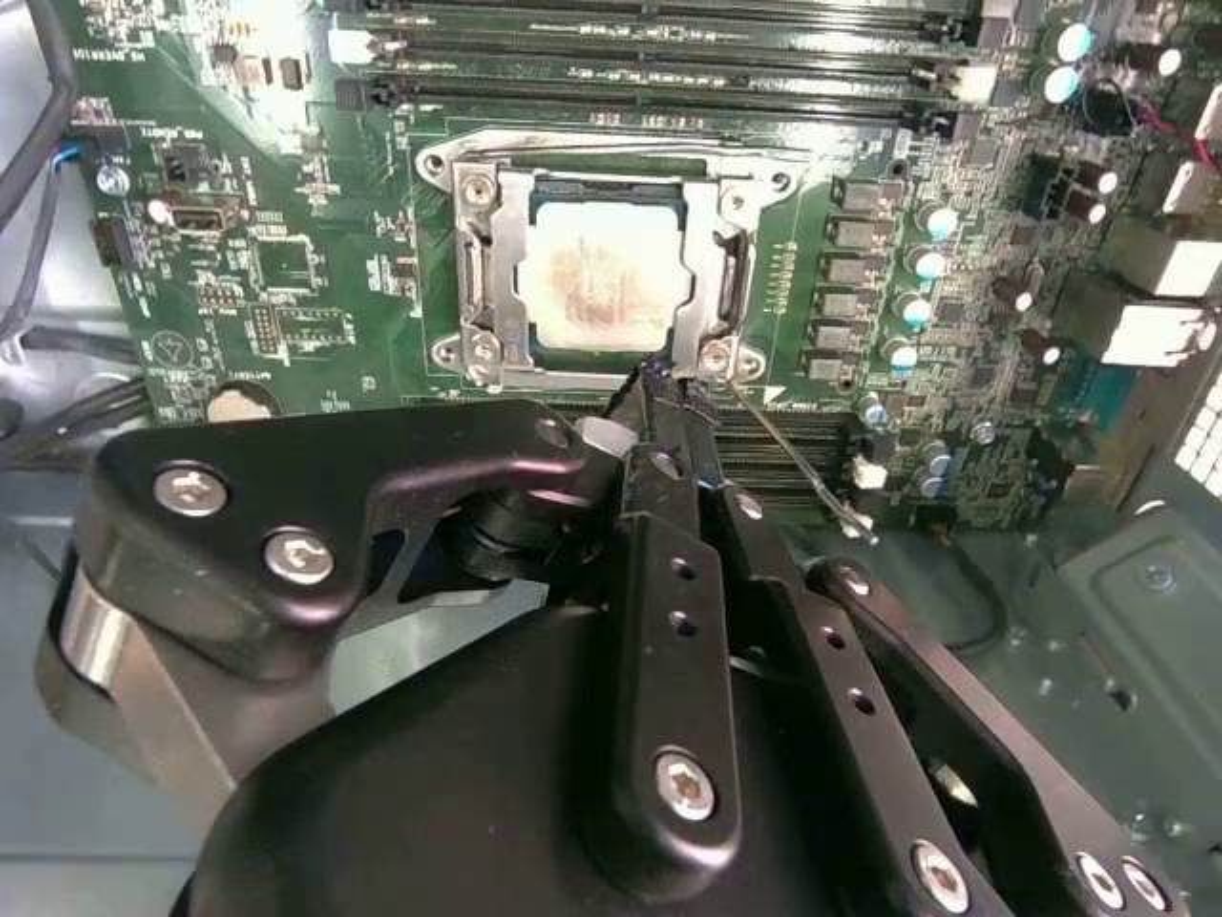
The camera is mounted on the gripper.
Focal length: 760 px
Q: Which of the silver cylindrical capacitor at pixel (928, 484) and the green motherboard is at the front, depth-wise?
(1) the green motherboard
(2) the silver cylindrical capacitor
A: 1
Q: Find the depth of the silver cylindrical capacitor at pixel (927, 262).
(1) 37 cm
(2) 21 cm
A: 2
